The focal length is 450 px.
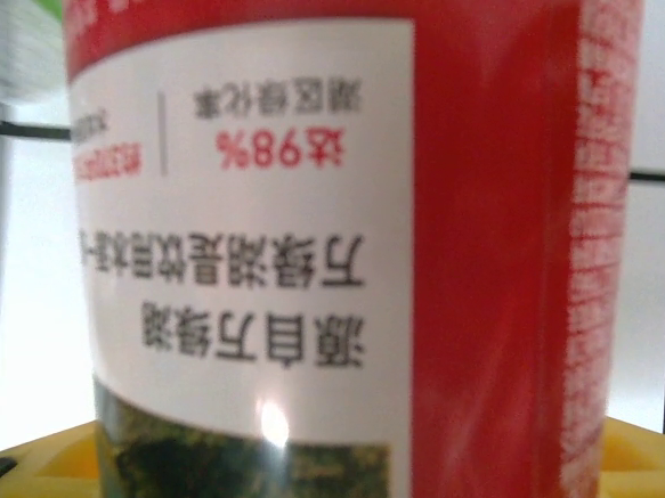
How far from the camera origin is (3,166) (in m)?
0.124

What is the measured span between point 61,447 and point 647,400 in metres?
0.152

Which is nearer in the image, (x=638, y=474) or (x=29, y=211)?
(x=638, y=474)

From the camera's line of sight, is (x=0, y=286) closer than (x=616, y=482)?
No

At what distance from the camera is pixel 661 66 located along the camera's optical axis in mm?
134

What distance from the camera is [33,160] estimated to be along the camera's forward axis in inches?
4.89

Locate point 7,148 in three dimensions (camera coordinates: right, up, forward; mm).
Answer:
(-90, 28, 124)

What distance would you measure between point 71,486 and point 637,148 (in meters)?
0.159

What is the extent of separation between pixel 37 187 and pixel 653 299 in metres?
0.182

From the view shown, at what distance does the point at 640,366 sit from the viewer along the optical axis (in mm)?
134

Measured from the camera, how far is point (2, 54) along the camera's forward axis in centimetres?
12.3

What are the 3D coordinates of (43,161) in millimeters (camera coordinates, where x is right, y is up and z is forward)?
(-80, 24, 124)

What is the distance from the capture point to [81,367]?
4.93 inches

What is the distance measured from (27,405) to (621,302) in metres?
0.174

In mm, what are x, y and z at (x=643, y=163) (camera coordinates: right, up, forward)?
(94, 26, 134)

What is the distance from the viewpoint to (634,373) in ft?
0.440

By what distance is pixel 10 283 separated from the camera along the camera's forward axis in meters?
0.124

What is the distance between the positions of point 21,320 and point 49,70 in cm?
7.0

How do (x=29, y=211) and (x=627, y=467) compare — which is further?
(x=29, y=211)

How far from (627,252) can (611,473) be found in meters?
0.096

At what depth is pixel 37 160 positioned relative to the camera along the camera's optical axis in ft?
0.407
